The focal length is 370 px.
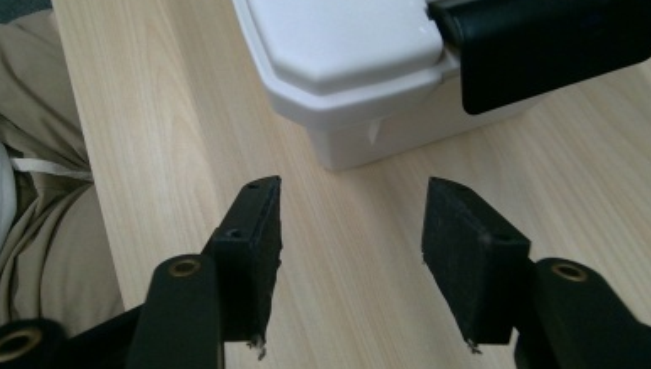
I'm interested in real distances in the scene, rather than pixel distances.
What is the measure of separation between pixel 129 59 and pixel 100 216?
0.173m

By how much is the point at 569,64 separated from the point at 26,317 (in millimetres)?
430

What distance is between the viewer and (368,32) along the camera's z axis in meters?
0.111

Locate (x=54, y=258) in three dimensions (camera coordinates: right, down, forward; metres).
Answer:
(-0.253, 0.069, 0.336)

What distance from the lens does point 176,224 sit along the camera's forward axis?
0.248 meters

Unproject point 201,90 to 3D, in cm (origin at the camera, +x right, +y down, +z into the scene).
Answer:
(-9.2, -7.0, 26.8)

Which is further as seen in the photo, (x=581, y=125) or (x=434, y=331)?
(x=581, y=125)

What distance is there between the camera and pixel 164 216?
0.817 feet

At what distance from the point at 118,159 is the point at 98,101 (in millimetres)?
51

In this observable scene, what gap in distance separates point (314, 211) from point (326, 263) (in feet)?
0.115

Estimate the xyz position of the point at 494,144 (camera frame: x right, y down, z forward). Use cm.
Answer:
(11.6, -2.8, 25.4)

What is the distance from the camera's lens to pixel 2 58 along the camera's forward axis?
1.206 feet

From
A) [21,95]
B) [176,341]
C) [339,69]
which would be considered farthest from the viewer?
[21,95]

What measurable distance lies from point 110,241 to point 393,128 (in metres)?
0.203

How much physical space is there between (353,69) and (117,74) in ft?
0.789

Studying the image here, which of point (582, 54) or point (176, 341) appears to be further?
point (582, 54)

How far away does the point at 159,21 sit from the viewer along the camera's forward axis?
0.283 meters

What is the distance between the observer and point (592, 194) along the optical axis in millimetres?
244

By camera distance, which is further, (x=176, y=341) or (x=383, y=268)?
(x=383, y=268)

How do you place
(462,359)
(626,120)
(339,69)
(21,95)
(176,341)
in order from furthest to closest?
1. (21,95)
2. (626,120)
3. (462,359)
4. (339,69)
5. (176,341)

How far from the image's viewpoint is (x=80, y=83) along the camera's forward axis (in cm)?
27.4

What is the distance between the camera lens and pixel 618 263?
0.235 metres

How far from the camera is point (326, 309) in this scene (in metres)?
0.233
